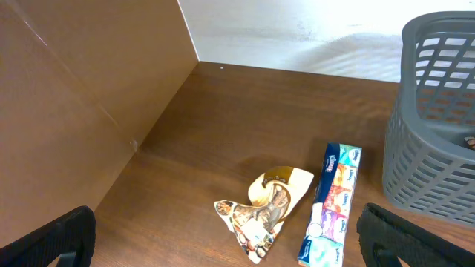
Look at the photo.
How big is the sideways gap from the hand to the beige snack packet at x=277, y=189, and which way? -> Right: 8 cm.
What's the approach-axis offset to the beige snack packet at x=277, y=189 from the fingertips? -> About 34 cm.
